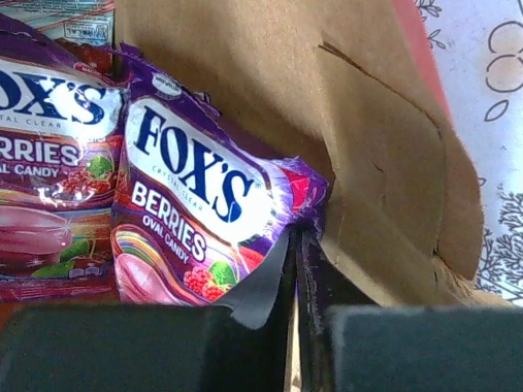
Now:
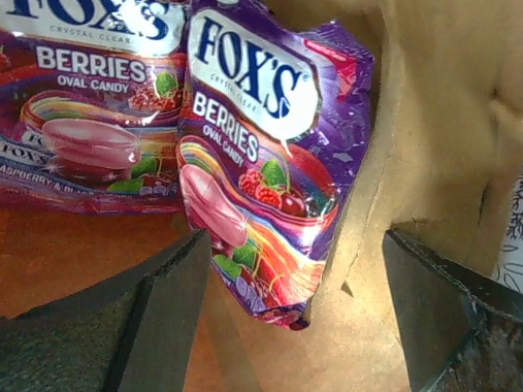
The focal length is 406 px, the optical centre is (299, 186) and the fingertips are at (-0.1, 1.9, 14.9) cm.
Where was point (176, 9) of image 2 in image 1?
[113, 94]
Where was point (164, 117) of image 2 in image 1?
[98, 199]
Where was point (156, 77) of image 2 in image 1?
[90, 161]
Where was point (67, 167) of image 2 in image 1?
out of view
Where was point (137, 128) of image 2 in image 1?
[68, 211]
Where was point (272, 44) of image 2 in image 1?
[221, 147]
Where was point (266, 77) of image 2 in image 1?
[215, 180]
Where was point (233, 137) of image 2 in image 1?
[177, 232]
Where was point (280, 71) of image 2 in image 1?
[230, 176]
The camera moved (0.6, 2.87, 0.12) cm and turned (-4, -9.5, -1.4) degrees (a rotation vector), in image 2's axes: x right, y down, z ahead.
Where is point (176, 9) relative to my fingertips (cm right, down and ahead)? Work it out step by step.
Same point in image 1: (113, 94)
Lens distortion: small
With the camera's turn undone = (113, 94) rotated by (4, 9.5, 1.4) degrees = (189, 66)
Parallax in y = 66 − 9 = 57 px
Pixels from centre = 66 − 186 = -120 px
Depth = (focal length × move down − pixels from centre × move ahead) / parallax = (406 × 2.87 − (-120) × 0.12) / 57 = (1165.22 − (-14.4)) / 57 = 1179.62 / 57 = 20.7 cm
Right of the camera = (x − centre x) × depth / focal length = (176 − 299) × 20.7 / 406 = -6.3 cm
Down from the camera = (y − centre y) × depth / focal length = (9 − 186) × 20.7 / 406 = -9.0 cm
From the fingertips = (right, down, depth) − fingertips = (-6.3, -9.0, 20.7) − (-0.1, 1.9, 14.9) = (-6.2, -10.9, 5.8) cm
Is that point where the fingertips would close? no
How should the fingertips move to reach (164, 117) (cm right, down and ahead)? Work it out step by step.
Same point in image 1: (98, 199)
Lens distortion: small
With the camera's turn undone = (98, 199) rotated by (4, 9.5, 1.4) degrees = (176, 167)
Parallax in y = 167 − 117 = 50 px
Pixels from centre = 167 − 186 = -19 px
Depth = (focal length × move down − pixels from centre × move ahead) / parallax = (406 × 2.87 − (-19) × 0.12) / 50 = (1165.22 − (-2.28)) / 50 = 1167.5 / 50 = 23.4 cm
Right of the camera = (x − centre x) × depth / focal length = (164 − 299) × 23.4 / 406 = -7.8 cm
Down from the camera = (y − centre y) × depth / focal length = (117 − 186) × 23.4 / 406 = -4.0 cm
From the fingertips = (right, down, depth) − fingertips = (-7.8, -4.0, 23.4) − (-0.1, 1.9, 14.9) = (-7.7, -5.9, 8.5) cm
Is that point where the fingertips would close? no
